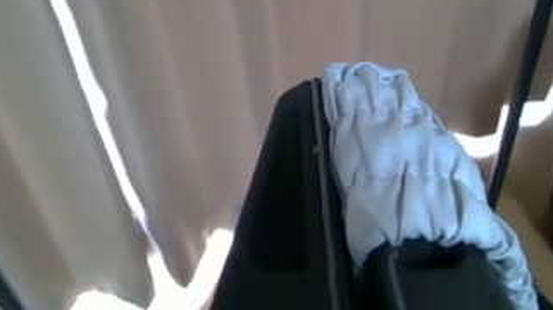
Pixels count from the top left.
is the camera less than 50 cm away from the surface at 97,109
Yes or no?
No

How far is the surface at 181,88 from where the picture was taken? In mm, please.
Roughly 815 mm

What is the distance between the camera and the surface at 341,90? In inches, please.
Roughly 3.8 in

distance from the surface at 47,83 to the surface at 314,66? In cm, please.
Roughly 39.0 cm

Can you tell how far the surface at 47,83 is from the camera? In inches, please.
Roughly 26.4 in

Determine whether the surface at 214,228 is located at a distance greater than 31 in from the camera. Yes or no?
Yes

